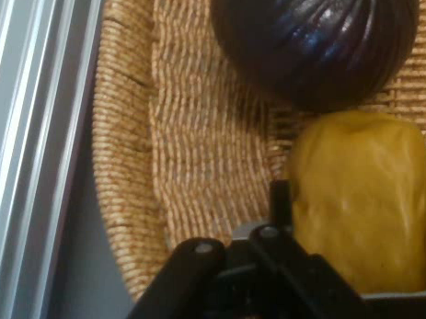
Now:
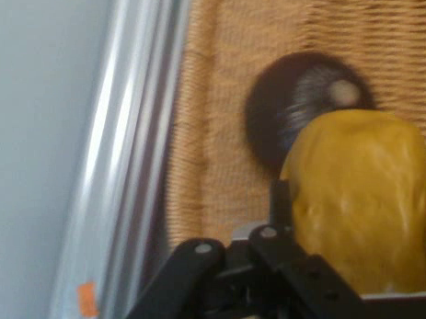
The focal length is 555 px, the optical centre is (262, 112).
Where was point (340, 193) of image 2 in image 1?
moved
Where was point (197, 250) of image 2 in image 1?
on the gripper
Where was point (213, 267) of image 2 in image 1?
on the gripper
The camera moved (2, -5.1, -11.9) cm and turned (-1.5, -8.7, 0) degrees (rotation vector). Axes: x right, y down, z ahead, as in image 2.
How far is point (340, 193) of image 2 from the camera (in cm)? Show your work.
In image 1: it moved, so can't triangulate
Estimated depth ≈ 16.8 cm
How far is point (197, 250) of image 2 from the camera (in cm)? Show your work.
In image 1: it moves with the camera, so can't triangulate
Estimated depth ≈ 13.3 cm
